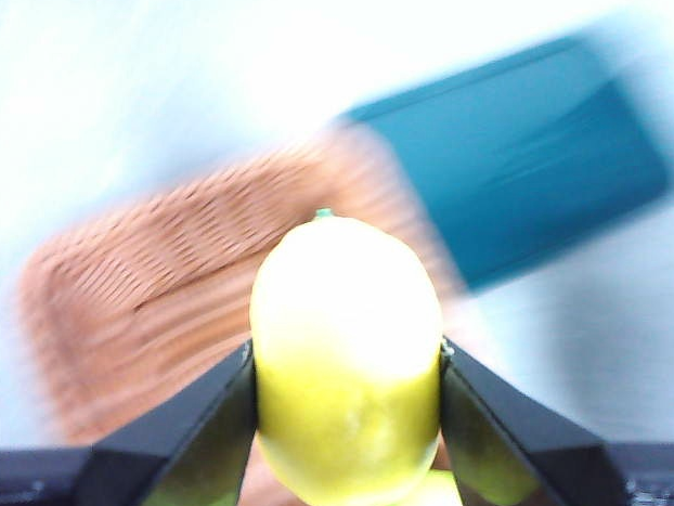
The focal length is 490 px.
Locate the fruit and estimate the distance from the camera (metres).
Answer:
(346, 361), 0.102 metres

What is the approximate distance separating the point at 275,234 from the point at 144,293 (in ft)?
0.285

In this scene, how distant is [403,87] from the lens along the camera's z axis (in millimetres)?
370

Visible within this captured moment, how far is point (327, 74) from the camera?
369mm

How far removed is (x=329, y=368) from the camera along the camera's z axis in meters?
0.102

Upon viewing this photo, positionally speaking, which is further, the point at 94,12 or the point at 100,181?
the point at 94,12

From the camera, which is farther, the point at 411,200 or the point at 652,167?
the point at 652,167

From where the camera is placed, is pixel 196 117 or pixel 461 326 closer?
pixel 461 326

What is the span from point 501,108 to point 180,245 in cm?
25.1

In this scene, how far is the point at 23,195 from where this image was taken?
32.3 centimetres

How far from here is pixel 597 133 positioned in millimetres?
371

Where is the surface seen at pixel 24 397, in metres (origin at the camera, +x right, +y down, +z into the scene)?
(-0.180, 0.083, 0.289)

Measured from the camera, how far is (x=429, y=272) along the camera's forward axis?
32.9 centimetres

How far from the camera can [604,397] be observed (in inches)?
12.74

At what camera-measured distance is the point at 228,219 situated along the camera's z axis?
0.296m

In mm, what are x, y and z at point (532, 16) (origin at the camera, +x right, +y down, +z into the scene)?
(158, -191, 396)

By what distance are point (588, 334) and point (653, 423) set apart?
6.9 cm

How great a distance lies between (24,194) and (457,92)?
0.308 meters
